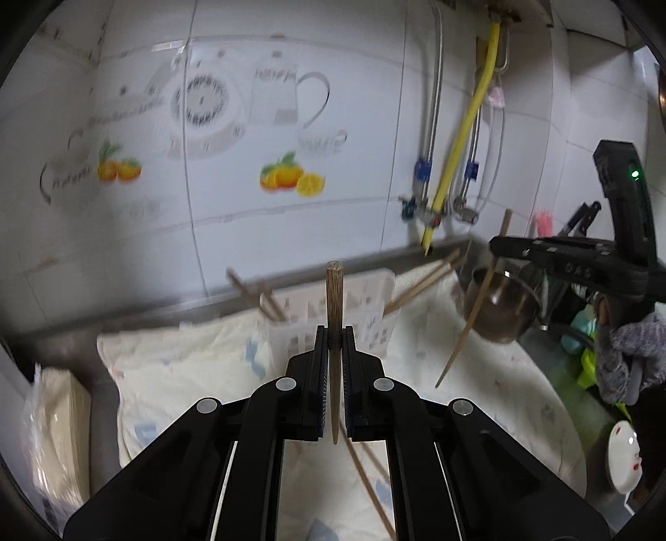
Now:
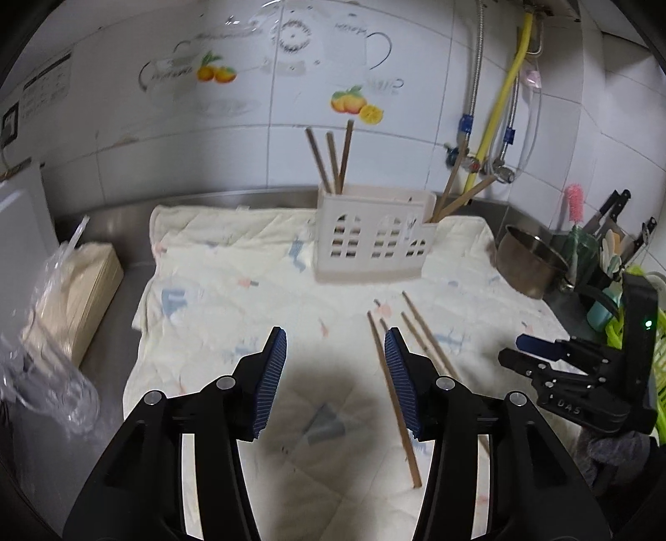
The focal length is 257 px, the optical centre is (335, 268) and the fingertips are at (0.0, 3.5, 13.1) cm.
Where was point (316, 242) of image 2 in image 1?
[270, 343]
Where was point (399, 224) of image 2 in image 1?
[357, 328]
